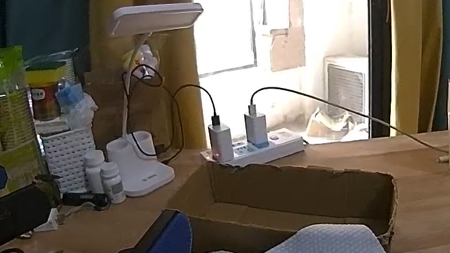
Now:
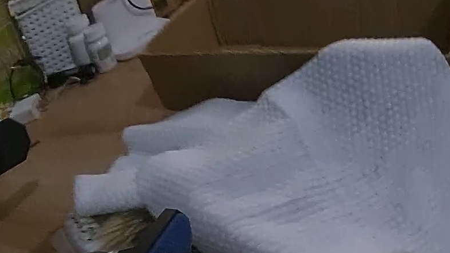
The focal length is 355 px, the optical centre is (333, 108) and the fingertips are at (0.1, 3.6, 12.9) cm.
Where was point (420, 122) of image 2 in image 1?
out of view
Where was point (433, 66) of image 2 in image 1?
[369, 244]
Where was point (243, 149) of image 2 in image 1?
out of view
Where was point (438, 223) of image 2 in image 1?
out of view
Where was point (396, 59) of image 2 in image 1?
[345, 239]
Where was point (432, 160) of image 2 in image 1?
out of view
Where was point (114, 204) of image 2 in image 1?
out of view
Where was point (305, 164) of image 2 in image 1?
out of view
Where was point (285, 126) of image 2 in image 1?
out of view
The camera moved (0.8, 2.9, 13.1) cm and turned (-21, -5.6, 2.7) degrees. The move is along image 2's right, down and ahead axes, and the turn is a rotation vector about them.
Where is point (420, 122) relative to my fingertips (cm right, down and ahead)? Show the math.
Same point in image 1: out of view, so can't triangulate
Depth ~ 19.5 cm
Right of the camera = (x - centre x) * depth / focal length = (420 - 333) * 19.5 / 355 = 4.8 cm
Down from the camera = (y - centre y) * depth / focal length = (122 - 108) * 19.5 / 355 = 0.8 cm
Offset = (right, down, depth) - fingertips = (4.8, 0.8, 19.5) - (0.1, 3.6, 12.9) = (4.7, -2.8, 6.6) cm
If I closed now, would that point be between the fingertips? no
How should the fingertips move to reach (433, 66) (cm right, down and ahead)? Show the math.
Same point in image 1: (369, 244)
Lens distortion: too large to triangulate
Depth ~ 19.8 cm
Right of the camera ~ 5.8 cm
Down from the camera ~ -2.4 cm
Offset = (right, down, depth) - fingertips = (5.8, -2.4, 19.8) - (0.1, 3.6, 12.9) = (5.7, -6.0, 6.9) cm
If I closed now, would that point be between the fingertips? no
